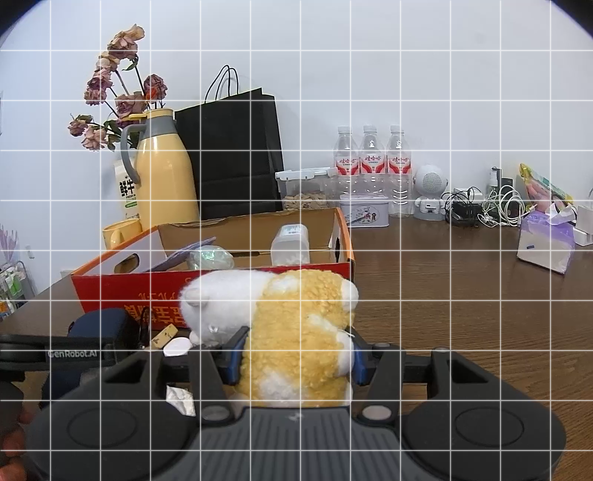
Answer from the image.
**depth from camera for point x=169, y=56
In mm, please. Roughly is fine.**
592 millimeters

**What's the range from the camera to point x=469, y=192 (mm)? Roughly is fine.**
530 millimeters

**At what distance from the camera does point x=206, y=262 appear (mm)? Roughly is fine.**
317 millimeters

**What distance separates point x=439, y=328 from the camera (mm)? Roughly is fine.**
234 millimeters

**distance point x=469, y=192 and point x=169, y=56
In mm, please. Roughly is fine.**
923 millimeters

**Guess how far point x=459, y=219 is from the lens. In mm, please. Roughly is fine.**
564 millimeters

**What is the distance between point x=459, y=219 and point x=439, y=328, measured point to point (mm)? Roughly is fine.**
446 millimeters

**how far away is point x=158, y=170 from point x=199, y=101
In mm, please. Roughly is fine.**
311 millimeters

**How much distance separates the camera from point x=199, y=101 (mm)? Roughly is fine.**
645 millimeters

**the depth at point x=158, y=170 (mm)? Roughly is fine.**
492 millimeters

